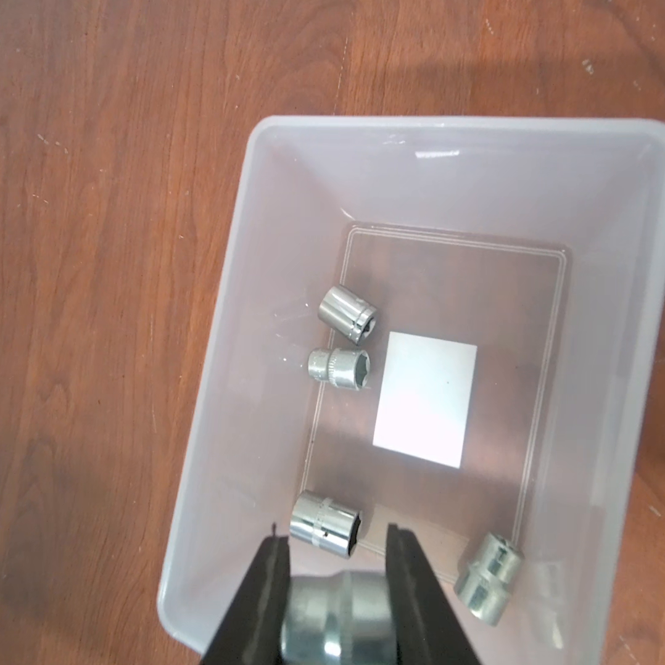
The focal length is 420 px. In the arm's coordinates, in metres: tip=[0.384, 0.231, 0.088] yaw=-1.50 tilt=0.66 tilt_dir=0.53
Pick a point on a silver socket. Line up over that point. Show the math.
Silver socket: pixel (337, 627)
Spot straight below the gripper: (342, 560)
Error right in the picture: about 0.008 m
Error up in the picture: about -0.001 m
Picture right, in the arm's axes = (cos(yaw), sin(yaw)) = (cos(-1.50), sin(-1.50)) = (0.071, -0.997)
Picture up, in the arm's axes = (-sin(yaw), cos(yaw)) = (0.997, 0.071)
Move = error right * picture right + error up * picture up = 0.008 * (0.071, -0.997) + (-0.001) * (0.997, 0.071) = (0.000, -0.008) m
Goal = tip + move = (0.384, 0.231) + (0.000, -0.008) = (0.384, 0.223) m
Distance to move = sqrt(0.000^2 + (-0.008)^2) = 0.008 m
Lined up to begin with (within 0.02 m)? 0.008 < 0.02, so yes
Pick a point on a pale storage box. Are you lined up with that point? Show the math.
Pale storage box: pixel (657, 279)
Spot straight below the gripper: (342, 560)
Error right in the picture: about 0.067 m
Error up in the picture: about 0.058 m
Picture right, in the arm's axes = (cos(yaw), sin(yaw)) = (cos(-1.50), sin(-1.50)) = (0.071, -0.997)
Picture up, in the arm's axes = (-sin(yaw), cos(yaw)) = (0.997, 0.071)
Move = error right * picture right + error up * picture up = 0.067 * (0.071, -0.997) + 0.058 * (0.997, 0.071) = (0.063, -0.063) m
Goal = tip + move = (0.384, 0.231) + (0.063, -0.063) = (0.447, 0.168) m
Distance to move = sqrt(0.063^2 + (-0.063)^2) = 0.089 m
Lined up (within 0.02 m)? 0.089 >= 0.02, so no
